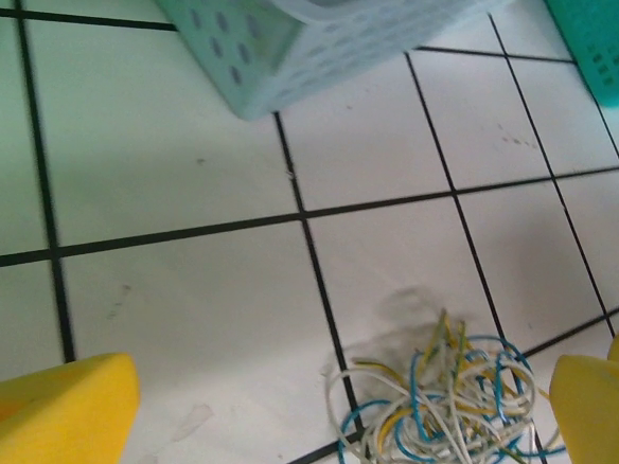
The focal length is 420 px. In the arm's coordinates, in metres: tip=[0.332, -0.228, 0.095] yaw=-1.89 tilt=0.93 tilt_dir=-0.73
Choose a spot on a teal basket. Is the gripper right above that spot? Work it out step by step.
Teal basket: at (616, 13)
Spot straight below the gripper: (239, 378)
Error right in the image ≈ 0.249 m
Error up in the image ≈ 0.259 m
Image right, in the arm's axes = (cos(yaw), sin(yaw)) = (cos(-1.89), sin(-1.89)) = (-0.314, -0.949)
Image up, in the arm's axes = (-sin(yaw), cos(yaw)) = (0.949, -0.314)
Move = error right · image right + error up · image up = 0.249 · (-0.314, -0.949) + 0.259 · (0.949, -0.314) = (0.168, -0.318) m
New position = tip + move = (0.332, -0.228) + (0.168, -0.318) = (0.500, -0.546) m
Length of the move = √(0.168² + (-0.318)²) = 0.360 m
Lined up (within 0.02 m)? 0.360 ≥ 0.02, so no
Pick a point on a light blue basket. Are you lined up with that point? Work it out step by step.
Light blue basket: at (277, 34)
Spot straight below the gripper: (239, 378)
Error right in the image ≈ -0.016 m (measured parallel to the ground, though from here the point appears right of the landing spot)
Error up in the image ≈ 0.108 m
Image right, in the arm's axes = (cos(yaw), sin(yaw)) = (cos(-1.89), sin(-1.89)) = (-0.314, -0.949)
Image up, in the arm's axes = (-sin(yaw), cos(yaw)) = (0.949, -0.314)
Move = error right · image right + error up · image up = -0.016 · (-0.314, -0.949) + 0.108 · (0.949, -0.314) = (0.108, -0.019) m
New position = tip + move = (0.332, -0.228) + (0.108, -0.019) = (0.440, -0.247) m
Length of the move = √(0.108² + (-0.019)²) = 0.110 m
Lined up (within 0.02 m)? 0.110 ≥ 0.02, so no
